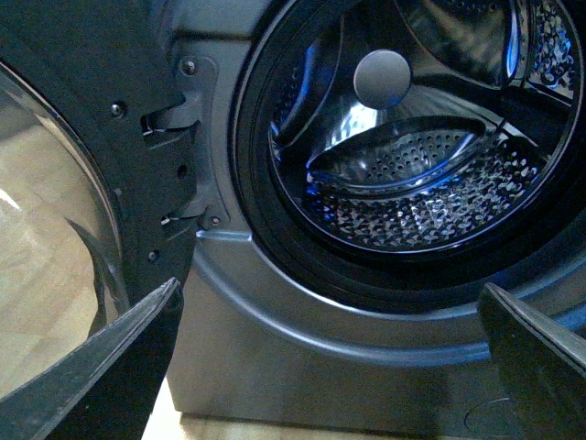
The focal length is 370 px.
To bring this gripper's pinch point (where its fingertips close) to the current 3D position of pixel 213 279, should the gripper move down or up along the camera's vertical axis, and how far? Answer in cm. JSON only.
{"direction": "down", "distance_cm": 4.2}

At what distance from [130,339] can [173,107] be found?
25.0cm

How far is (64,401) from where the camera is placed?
0.059 meters

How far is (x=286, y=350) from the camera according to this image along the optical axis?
0.474m

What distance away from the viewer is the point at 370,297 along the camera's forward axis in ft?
1.450

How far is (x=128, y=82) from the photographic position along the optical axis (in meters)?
0.237

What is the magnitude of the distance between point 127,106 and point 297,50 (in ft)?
0.450

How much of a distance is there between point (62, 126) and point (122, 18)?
0.249ft

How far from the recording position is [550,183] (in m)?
0.410

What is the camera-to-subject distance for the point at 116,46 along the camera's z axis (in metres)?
0.222

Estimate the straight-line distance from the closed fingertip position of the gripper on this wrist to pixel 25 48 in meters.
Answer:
0.195

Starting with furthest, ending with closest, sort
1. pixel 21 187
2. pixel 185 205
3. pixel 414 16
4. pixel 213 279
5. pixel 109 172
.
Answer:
1. pixel 414 16
2. pixel 213 279
3. pixel 185 205
4. pixel 109 172
5. pixel 21 187

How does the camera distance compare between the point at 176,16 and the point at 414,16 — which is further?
the point at 414,16

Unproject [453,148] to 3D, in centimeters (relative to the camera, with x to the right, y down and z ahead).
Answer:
(32.8, -15.7, 74.1)

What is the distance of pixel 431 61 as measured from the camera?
27.14 inches

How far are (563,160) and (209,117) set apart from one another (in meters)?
0.376

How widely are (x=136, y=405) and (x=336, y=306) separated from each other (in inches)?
14.28

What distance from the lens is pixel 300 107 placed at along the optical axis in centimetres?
74.5

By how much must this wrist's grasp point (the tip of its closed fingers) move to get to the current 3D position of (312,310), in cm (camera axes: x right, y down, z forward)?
(1.4, 8.3, 33.4)

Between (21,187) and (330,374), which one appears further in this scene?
(330,374)

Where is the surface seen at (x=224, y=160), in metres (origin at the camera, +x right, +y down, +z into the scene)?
(-0.063, -0.060, 0.340)

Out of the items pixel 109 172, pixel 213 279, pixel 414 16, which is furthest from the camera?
pixel 414 16

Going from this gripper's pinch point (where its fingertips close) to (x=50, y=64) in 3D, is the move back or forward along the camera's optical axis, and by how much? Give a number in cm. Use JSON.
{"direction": "forward", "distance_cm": 9.1}

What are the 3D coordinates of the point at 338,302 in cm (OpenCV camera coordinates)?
(5.4, 9.1, 42.9)

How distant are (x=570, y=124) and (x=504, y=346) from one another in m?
0.398

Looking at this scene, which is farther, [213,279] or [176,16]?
[213,279]

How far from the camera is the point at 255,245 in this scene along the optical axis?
1.279ft
